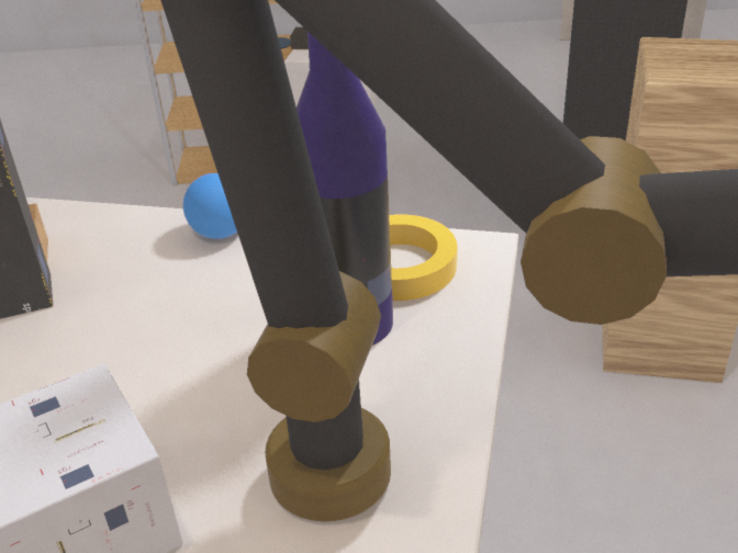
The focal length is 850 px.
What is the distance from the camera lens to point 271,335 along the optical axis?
50.7 cm

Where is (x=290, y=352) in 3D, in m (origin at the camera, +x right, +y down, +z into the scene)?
(-0.046, 0.045, 0.503)

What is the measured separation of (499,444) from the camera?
5.820 ft

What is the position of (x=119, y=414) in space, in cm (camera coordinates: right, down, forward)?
(-16.2, 8.9, 55.4)

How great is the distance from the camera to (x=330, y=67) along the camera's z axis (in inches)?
23.78

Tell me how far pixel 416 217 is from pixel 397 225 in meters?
0.023

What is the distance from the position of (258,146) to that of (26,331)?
0.430 meters

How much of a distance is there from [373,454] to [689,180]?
0.950ft

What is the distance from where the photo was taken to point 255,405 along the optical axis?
2.227 feet

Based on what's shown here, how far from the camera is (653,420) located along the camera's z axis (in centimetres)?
180.8

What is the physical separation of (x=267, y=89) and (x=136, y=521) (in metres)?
0.288

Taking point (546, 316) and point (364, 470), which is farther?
point (546, 316)

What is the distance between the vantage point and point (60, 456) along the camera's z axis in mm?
526

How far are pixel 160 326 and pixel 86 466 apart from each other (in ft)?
0.852

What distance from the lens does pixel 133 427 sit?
544mm

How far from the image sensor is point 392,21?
378 millimetres

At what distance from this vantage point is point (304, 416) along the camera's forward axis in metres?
0.532

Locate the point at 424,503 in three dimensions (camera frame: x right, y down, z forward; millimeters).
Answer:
(39, 158, 591)

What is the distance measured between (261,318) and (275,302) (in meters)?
0.276
